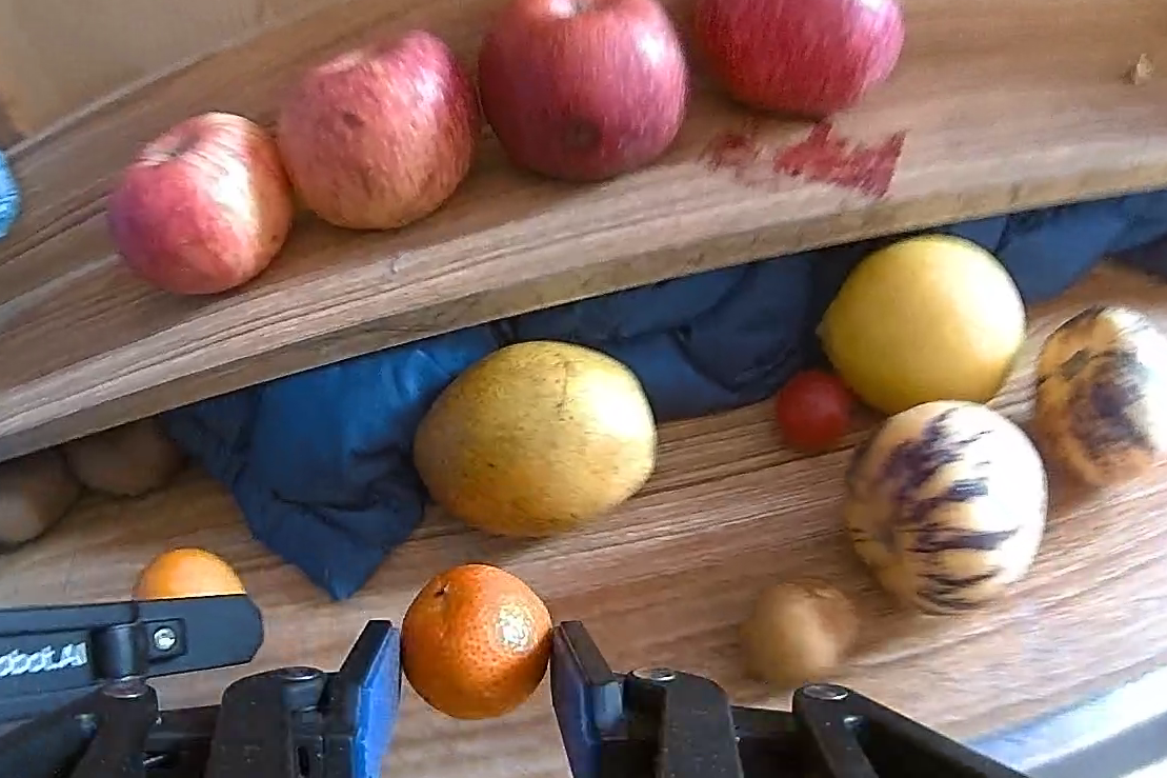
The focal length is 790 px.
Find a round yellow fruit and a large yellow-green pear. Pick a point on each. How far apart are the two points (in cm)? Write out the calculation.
Round yellow fruit: at (925, 323), depth: about 19.3 cm
Large yellow-green pear: at (536, 439), depth: about 20.9 cm
Offset in the image plane: about 11.5 cm
Depth offset = 20.9 - 19.3 = 1.6 cm
Distance = sqrt(offset in the image plane^2 + depth offset^2) = sqrt(11.5^2 + 1.6^2) = 11.6 cm
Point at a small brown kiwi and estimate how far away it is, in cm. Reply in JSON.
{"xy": [799, 631], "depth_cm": 16.8}
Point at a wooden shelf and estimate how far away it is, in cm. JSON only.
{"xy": [572, 255], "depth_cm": 21.6}
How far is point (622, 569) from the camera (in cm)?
22.2
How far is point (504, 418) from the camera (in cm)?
21.3
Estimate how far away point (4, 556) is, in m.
0.31
